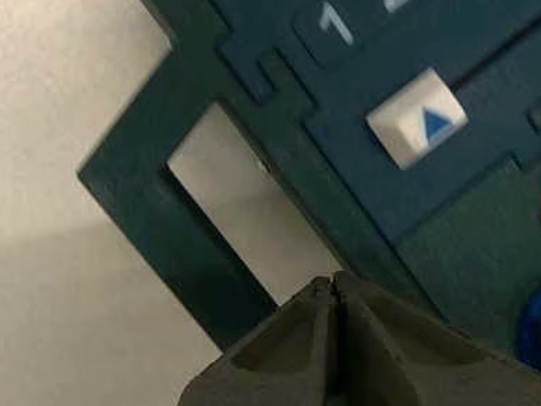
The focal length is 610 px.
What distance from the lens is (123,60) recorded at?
0.697 ft

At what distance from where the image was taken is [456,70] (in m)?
0.137

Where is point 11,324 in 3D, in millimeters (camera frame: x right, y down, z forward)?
(-93, 44, 222)

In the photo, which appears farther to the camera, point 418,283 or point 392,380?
point 418,283

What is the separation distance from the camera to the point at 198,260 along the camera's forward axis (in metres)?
0.139

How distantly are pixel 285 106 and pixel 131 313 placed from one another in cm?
12.3

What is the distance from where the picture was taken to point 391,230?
14.1cm

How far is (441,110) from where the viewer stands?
0.440ft

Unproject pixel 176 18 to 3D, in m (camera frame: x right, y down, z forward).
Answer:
(-0.020, -0.040, 0.130)

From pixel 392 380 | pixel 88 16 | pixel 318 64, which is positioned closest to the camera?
pixel 392 380

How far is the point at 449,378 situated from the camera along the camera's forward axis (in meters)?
0.083

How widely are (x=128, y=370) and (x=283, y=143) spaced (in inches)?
5.22

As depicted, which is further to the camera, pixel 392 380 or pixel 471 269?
pixel 471 269

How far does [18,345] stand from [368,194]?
0.498ft

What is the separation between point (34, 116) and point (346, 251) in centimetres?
12.9

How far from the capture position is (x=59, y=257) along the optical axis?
220 mm

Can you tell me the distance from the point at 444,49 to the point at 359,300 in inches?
2.41

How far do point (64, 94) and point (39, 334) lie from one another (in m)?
0.087

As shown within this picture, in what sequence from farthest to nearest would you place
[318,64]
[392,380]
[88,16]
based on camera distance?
[88,16]
[318,64]
[392,380]

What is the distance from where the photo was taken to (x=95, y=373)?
0.746ft

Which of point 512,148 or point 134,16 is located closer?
point 512,148

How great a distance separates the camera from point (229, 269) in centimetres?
14.0

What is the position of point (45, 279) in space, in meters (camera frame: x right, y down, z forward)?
(-0.081, 0.028, 0.221)
